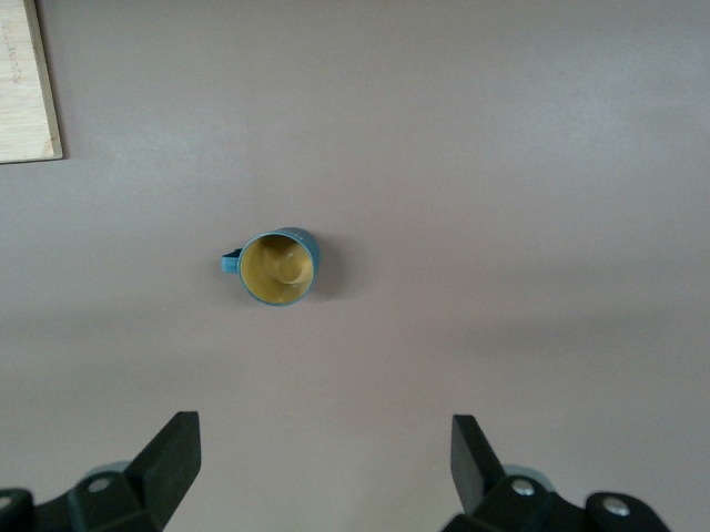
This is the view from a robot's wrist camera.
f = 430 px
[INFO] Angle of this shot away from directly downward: 10 degrees
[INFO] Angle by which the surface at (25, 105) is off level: 1 degree
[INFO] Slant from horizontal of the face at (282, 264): 2 degrees
